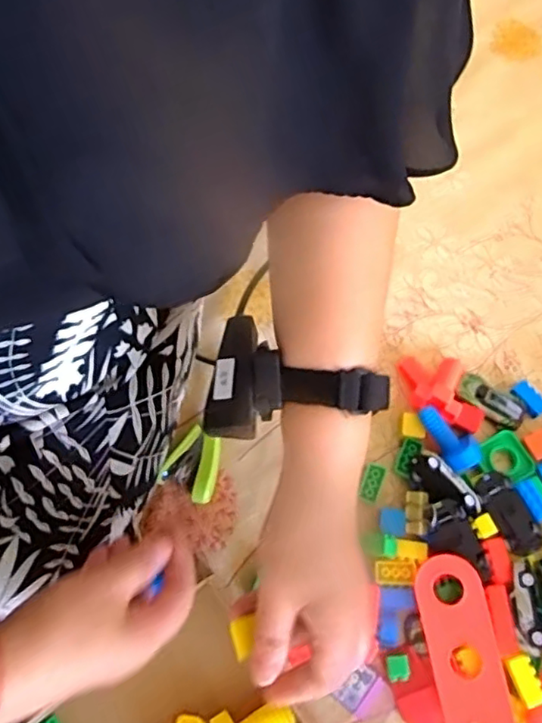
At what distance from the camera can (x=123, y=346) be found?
0.405 m

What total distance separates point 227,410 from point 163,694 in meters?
0.266

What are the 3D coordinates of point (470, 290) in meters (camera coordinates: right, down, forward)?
(0.197, -0.071, 0.581)

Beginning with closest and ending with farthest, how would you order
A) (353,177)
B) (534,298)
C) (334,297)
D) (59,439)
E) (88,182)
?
(88,182) < (353,177) < (334,297) < (59,439) < (534,298)

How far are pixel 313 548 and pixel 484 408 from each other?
0.257m

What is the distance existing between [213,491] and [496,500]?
0.234 meters

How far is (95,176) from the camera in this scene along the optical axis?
20.5cm

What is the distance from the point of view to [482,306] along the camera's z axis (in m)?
0.577

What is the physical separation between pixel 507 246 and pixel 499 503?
256mm

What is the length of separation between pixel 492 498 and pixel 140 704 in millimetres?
312

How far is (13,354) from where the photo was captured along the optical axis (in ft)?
1.102

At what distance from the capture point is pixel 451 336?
572 millimetres

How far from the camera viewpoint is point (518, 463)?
0.529 metres

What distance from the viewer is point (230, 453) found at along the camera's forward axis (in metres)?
0.550

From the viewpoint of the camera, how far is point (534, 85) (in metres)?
0.624

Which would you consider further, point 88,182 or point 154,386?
point 154,386

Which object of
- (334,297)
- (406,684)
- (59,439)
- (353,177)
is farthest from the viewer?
(406,684)

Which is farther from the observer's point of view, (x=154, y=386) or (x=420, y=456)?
(x=420, y=456)

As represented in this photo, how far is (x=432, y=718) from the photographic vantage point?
1.557 ft

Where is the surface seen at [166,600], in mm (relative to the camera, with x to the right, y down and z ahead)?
(-60, 138, 368)

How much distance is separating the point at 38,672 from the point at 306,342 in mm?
209

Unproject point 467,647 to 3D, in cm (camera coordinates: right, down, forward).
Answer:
(14.8, 21.3, 47.0)

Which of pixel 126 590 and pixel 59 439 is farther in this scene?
pixel 59 439
